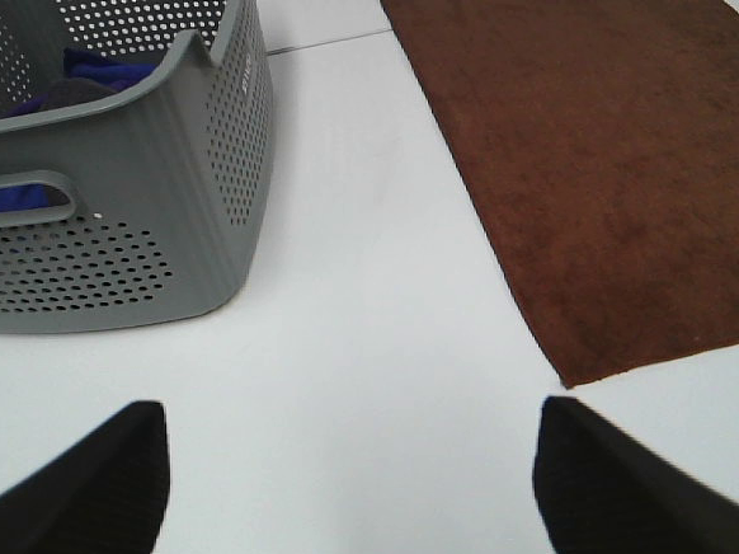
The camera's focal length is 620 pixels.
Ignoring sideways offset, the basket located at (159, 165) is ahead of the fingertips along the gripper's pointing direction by 25 cm.
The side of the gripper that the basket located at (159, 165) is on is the left.
